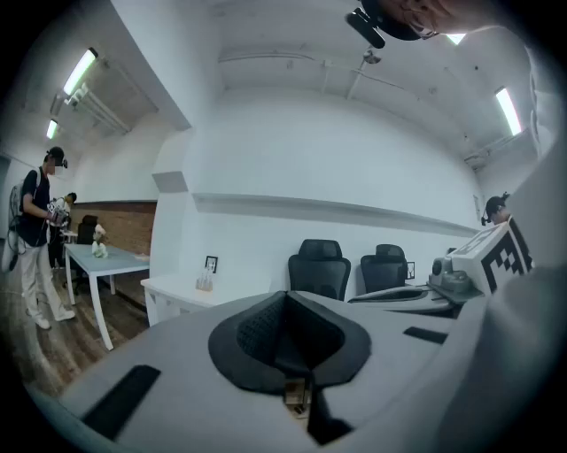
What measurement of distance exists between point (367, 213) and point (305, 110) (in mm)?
1347

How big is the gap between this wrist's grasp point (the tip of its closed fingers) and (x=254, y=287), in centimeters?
92.9

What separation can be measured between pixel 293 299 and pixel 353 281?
1.35m

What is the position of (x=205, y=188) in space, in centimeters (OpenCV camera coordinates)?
(-71.7, -34.0, 108.7)

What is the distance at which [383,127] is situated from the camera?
1256 mm

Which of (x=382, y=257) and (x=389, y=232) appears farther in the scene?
(x=389, y=232)

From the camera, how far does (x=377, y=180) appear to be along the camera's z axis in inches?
45.21

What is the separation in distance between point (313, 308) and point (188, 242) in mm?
1368

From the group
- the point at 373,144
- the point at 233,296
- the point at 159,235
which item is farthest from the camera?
the point at 373,144

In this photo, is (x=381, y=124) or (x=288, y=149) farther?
(x=381, y=124)

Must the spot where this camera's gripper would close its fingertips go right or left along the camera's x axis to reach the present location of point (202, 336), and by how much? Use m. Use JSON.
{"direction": "left", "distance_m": 0.047}

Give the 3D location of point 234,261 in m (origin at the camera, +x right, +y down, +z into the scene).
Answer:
(-0.460, 0.325, 1.170)

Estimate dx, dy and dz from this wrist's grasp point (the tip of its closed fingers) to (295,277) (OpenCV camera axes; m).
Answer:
(0.085, 0.374, 0.961)

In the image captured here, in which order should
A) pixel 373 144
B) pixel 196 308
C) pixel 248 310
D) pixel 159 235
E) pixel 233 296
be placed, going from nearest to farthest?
1. pixel 248 310
2. pixel 196 308
3. pixel 233 296
4. pixel 159 235
5. pixel 373 144

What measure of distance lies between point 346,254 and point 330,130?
129.5cm

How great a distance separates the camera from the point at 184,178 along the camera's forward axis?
38.33 inches

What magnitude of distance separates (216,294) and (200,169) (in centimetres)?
111.2

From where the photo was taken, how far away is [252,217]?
122.7 cm

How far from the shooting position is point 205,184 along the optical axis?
109.2 centimetres

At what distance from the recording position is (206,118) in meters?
1.13

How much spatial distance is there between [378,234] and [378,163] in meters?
0.76

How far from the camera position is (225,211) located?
4.032 ft

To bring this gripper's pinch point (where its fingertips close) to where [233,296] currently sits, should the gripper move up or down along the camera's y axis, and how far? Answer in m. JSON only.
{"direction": "down", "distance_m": 0.370}

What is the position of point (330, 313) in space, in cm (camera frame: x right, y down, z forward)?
(2.7, 5.1, 6.8)

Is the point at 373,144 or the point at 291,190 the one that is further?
the point at 373,144

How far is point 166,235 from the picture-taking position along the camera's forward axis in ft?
3.28

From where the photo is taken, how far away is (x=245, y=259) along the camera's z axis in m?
1.18
